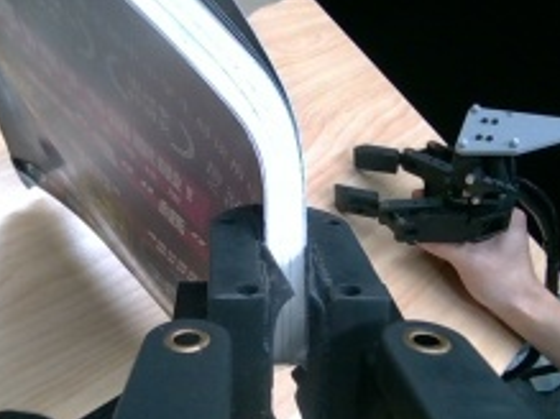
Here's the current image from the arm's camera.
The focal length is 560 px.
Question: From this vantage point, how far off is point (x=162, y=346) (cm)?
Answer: 6.8 cm.

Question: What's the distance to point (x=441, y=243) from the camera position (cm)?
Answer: 45.7 cm.

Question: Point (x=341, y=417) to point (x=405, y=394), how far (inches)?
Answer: 0.8 in.

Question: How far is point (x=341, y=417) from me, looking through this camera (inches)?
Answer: 3.3 in.

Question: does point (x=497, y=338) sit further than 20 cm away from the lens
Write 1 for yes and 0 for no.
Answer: 1

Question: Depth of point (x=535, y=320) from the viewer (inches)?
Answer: 18.3 in.

